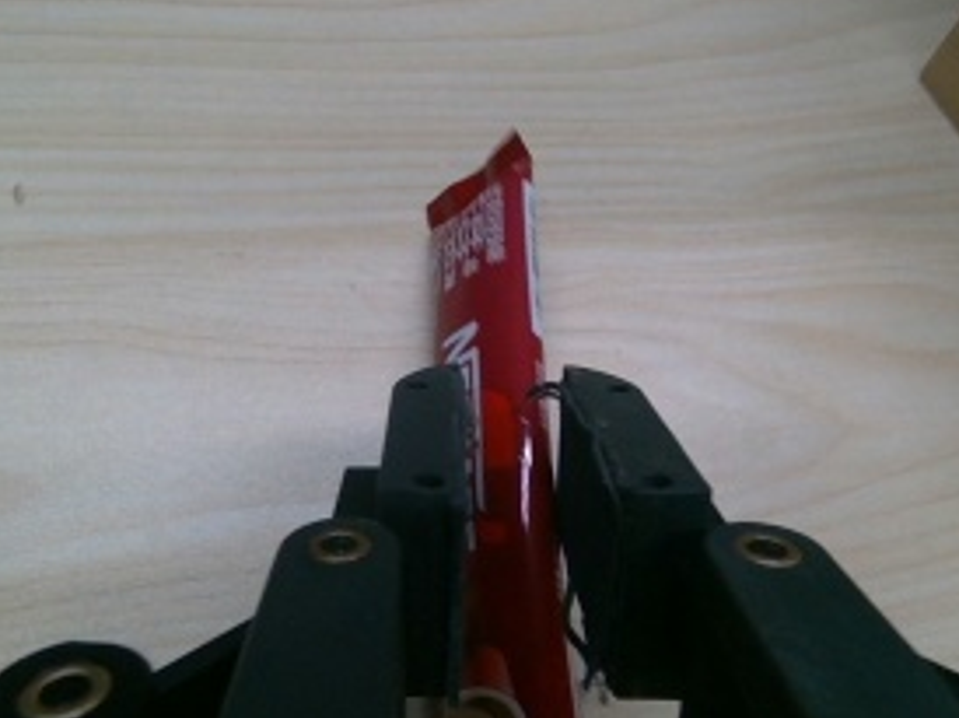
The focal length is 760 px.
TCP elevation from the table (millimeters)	17
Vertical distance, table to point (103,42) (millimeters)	0
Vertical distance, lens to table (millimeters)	116
